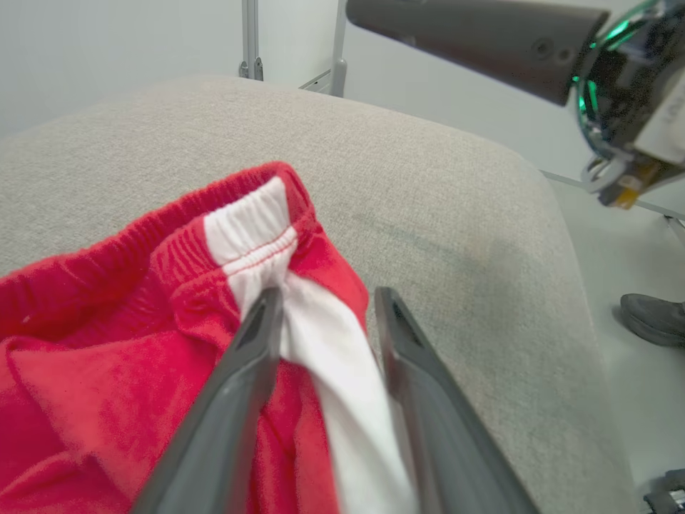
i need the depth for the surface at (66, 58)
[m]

0.591

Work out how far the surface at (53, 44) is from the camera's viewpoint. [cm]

56.4

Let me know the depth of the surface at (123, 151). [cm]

28.4

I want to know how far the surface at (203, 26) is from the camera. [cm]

86.5

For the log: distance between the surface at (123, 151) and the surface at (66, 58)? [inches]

19.7

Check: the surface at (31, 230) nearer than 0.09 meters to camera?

nope

